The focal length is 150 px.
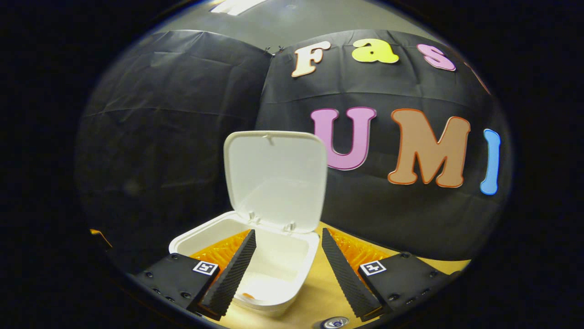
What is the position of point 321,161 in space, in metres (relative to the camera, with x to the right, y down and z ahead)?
(0.054, -0.031, 0.227)

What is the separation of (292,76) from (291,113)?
324 mm

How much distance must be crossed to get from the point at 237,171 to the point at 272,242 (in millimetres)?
190

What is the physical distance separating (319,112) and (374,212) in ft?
2.07

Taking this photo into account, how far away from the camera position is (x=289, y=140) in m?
0.23

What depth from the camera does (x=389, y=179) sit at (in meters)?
0.50

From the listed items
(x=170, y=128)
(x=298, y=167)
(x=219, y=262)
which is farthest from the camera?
(x=170, y=128)

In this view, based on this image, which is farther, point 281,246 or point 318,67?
point 318,67

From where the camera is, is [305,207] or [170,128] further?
[170,128]

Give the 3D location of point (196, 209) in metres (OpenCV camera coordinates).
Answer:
(-0.589, 0.229, 0.841)

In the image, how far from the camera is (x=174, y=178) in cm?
70.6

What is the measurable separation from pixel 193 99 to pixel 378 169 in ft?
3.48

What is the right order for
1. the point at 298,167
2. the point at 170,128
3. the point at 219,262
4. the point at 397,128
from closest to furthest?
the point at 219,262 < the point at 298,167 < the point at 397,128 < the point at 170,128

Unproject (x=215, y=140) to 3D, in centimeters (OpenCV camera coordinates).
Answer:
(-44.0, -26.6, 82.8)

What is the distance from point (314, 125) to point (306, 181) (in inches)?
25.01

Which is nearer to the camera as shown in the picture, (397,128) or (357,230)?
(397,128)

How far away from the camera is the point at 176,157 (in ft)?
2.26

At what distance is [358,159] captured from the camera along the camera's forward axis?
604 mm

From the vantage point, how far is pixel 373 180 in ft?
1.83

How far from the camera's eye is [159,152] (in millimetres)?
603

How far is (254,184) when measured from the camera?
0.29m

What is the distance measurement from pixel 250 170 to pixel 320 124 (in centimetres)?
60.6

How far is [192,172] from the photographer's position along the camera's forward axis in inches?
30.64
